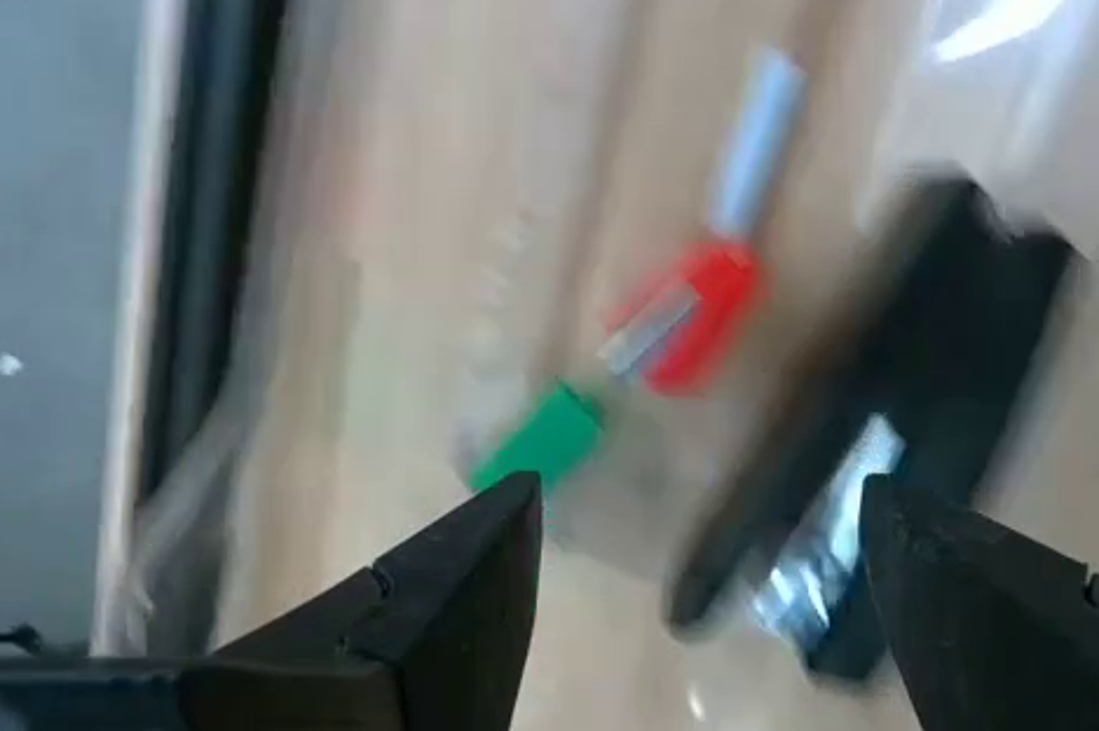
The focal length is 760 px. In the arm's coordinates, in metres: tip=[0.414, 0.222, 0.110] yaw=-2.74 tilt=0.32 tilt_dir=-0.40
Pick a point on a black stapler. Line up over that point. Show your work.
Black stapler: pixel (889, 420)
Going straight down, the gripper lands at: (747, 440)
Gap right in the picture ≈ 0.031 m
Gap up in the picture ≈ 0.005 m
Picture right, in the arm's axes = (cos(yaw), sin(yaw)) = (cos(-2.74), sin(-2.74)) = (-0.920, -0.391)
Picture up, in the arm's axes = (-sin(yaw), cos(yaw)) = (0.391, -0.920)
Move = gap right * picture right + gap up * picture up = 0.031 * (-0.920, -0.391) + 0.005 * (0.391, -0.920) = (-0.027, -0.017) m
Target = tip + move = (0.414, 0.222) + (-0.027, -0.017) = (0.387, 0.205) m
Distance to move = sqrt((-0.027)^2 + (-0.017)^2) = 0.032 m
Lined up before moving (within 0.02 m)? 0.032 >= 0.02, so no
